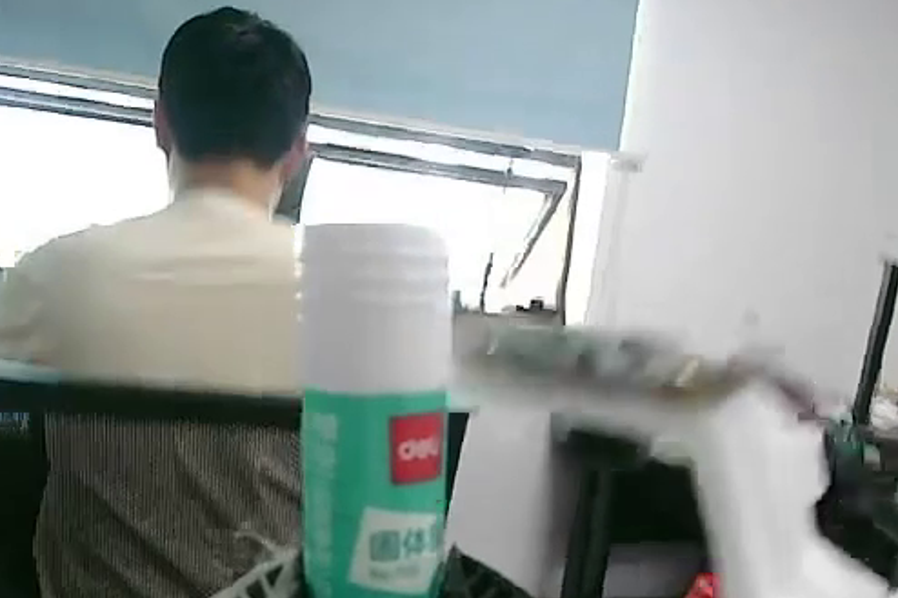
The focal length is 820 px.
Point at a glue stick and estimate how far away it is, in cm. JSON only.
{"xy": [375, 304], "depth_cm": 11.9}
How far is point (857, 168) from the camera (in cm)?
237.9
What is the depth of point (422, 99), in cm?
202.3
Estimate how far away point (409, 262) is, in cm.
11.9
